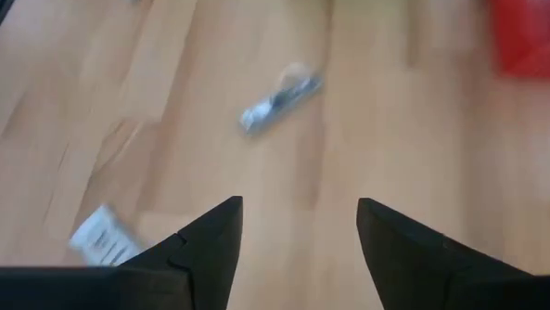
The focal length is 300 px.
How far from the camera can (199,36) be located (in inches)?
11.45

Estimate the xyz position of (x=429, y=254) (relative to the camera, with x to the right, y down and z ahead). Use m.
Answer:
(0.034, 0.022, 0.065)

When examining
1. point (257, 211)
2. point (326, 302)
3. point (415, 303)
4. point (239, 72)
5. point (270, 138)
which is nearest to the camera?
point (415, 303)

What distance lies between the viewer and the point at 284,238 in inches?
8.74

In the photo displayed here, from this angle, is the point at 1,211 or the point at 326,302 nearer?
the point at 326,302

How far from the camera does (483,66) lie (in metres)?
0.267

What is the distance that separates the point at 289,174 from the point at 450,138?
0.135 meters

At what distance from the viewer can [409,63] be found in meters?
0.271

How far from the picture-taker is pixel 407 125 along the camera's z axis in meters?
0.250

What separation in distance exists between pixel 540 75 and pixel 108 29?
0.393 metres

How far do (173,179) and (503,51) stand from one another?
30.3cm

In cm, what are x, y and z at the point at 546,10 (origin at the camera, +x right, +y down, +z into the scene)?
(22.6, -12.0, 24.7)

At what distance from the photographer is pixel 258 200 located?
23.3 centimetres

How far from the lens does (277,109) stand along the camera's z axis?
0.251 m

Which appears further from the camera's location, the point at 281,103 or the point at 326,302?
the point at 281,103

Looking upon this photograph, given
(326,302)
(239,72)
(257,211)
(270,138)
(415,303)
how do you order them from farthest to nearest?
(239,72), (270,138), (257,211), (326,302), (415,303)

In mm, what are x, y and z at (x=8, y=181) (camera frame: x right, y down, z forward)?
(-218, 22, 247)

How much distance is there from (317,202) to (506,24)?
0.737 ft

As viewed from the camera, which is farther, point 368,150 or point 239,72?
point 239,72

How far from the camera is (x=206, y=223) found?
0.082 metres

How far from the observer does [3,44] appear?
0.298 meters

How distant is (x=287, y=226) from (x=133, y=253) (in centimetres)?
11.1

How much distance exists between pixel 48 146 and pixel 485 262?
30.9 cm
